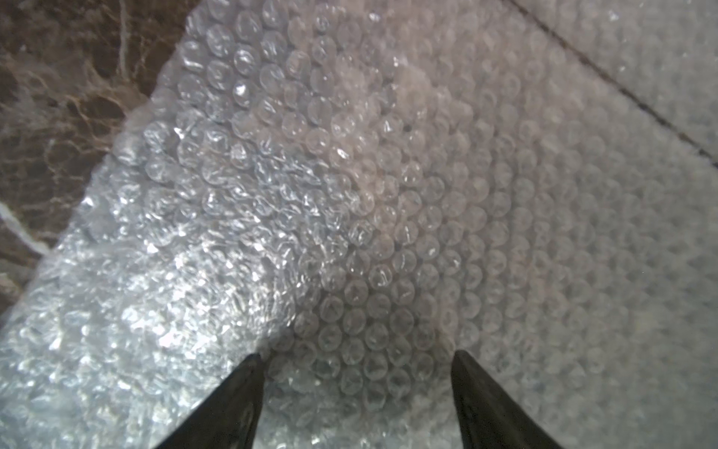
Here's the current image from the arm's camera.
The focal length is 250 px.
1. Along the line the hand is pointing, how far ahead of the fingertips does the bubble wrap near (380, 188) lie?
around 3.3 cm
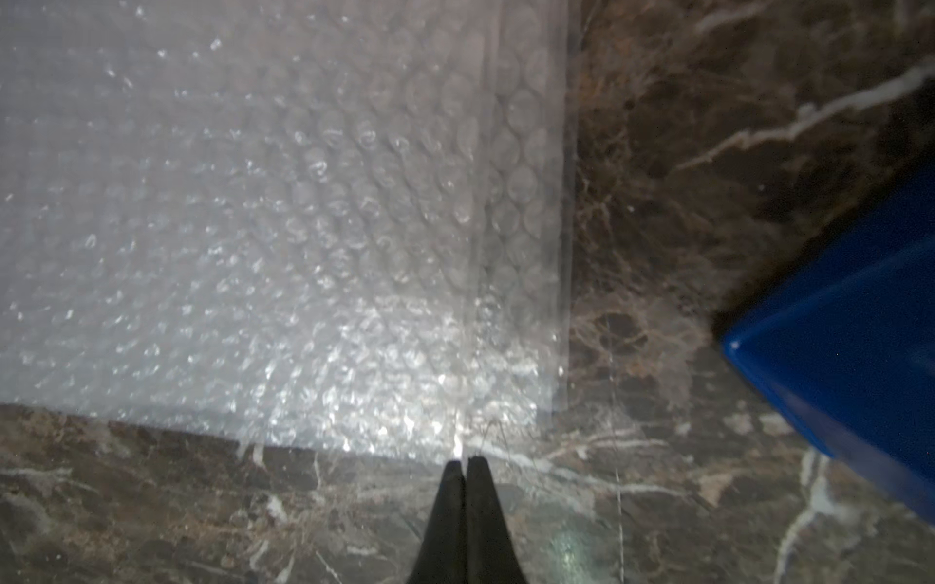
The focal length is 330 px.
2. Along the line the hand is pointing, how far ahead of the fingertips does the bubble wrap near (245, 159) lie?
around 5.3 cm
